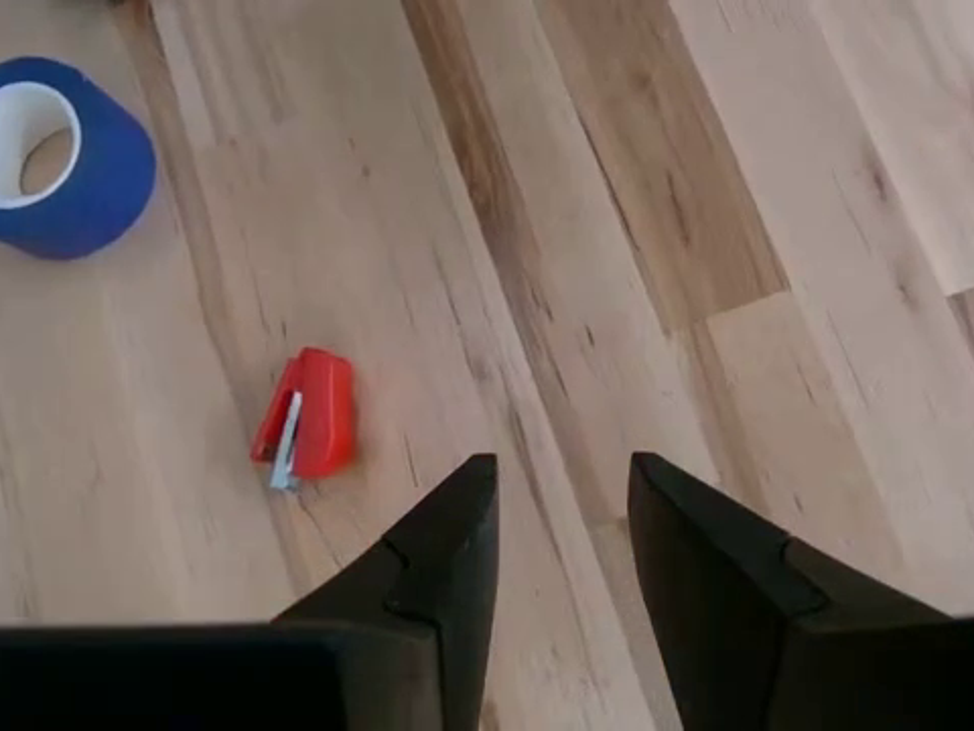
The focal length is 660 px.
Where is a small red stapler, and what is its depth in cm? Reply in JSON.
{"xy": [305, 433], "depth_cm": 19.9}
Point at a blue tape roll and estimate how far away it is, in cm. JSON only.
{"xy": [31, 98], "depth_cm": 21.8}
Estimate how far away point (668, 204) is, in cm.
21.8
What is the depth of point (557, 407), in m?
0.21
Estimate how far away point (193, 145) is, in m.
0.23
